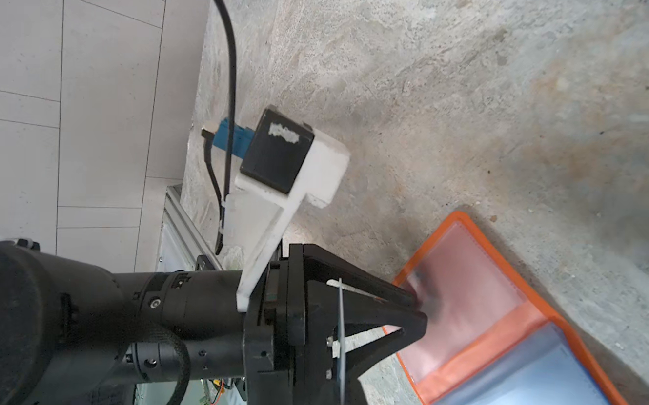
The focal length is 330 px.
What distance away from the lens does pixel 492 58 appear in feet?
0.606

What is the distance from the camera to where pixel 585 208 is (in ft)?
0.492

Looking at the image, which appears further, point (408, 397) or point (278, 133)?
point (408, 397)

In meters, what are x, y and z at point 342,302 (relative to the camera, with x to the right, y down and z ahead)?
(0.009, 0.048, 0.164)

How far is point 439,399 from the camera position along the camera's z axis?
199 mm

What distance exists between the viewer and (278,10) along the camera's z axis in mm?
361

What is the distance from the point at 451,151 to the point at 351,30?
138 millimetres

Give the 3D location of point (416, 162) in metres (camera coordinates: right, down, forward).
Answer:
(0.063, -0.025, 0.222)

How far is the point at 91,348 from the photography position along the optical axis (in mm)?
128

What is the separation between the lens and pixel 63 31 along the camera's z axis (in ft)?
1.584

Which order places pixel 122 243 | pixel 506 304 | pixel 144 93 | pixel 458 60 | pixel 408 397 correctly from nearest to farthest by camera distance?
pixel 506 304 < pixel 458 60 < pixel 408 397 < pixel 144 93 < pixel 122 243

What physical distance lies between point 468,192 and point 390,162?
0.206 ft

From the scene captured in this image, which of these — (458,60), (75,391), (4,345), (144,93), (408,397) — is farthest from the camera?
(144,93)

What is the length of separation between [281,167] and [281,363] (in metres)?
0.085

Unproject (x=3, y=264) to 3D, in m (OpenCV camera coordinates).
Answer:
(-0.099, 0.018, 0.105)

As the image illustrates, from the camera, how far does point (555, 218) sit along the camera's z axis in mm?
160

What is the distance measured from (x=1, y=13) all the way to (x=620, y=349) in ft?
2.263

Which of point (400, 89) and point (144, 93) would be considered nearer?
point (400, 89)

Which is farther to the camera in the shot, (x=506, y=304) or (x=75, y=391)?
(x=506, y=304)

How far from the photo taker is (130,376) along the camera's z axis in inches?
6.53

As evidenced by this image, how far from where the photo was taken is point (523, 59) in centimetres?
17.3

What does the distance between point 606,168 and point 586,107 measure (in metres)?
0.028

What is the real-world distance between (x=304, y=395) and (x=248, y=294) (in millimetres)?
62
